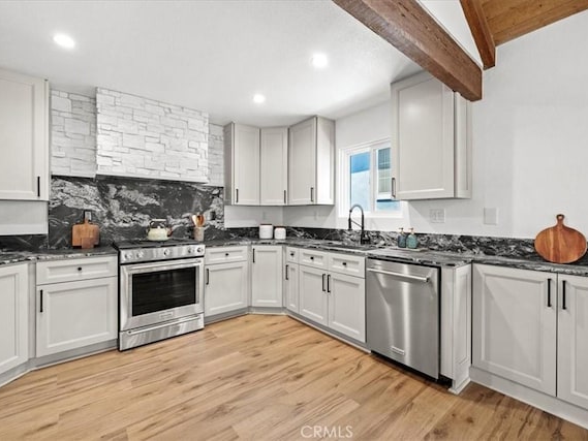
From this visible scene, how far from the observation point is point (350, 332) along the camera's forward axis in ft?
9.20

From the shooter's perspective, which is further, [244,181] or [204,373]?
[244,181]

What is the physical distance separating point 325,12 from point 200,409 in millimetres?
2651

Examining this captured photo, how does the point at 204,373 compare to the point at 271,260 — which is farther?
the point at 271,260

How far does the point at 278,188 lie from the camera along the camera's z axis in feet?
13.6

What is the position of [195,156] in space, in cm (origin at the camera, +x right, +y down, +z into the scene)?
(-117, -77, 359)

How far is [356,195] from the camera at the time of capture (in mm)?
3720

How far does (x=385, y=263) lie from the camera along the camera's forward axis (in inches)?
95.8

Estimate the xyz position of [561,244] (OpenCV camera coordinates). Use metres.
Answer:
(1.86, 0.16, 1.98)

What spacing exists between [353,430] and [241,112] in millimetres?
3351

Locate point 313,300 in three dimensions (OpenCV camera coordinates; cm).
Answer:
(22, 88, 325)

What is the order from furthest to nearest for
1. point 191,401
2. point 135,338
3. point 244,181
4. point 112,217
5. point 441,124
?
point 244,181, point 112,217, point 135,338, point 441,124, point 191,401

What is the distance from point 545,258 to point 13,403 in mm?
3783

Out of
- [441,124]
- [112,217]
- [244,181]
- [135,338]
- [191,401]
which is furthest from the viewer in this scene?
[244,181]

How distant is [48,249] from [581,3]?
15.6 ft

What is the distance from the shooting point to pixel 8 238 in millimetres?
2834

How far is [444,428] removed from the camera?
5.60 feet

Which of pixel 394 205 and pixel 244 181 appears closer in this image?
pixel 394 205

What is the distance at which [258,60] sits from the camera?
7.89 ft

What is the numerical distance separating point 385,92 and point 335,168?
1.15m

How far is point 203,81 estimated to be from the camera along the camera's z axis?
110 inches

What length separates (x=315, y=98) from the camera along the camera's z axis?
3.16 m

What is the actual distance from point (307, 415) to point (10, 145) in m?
3.23
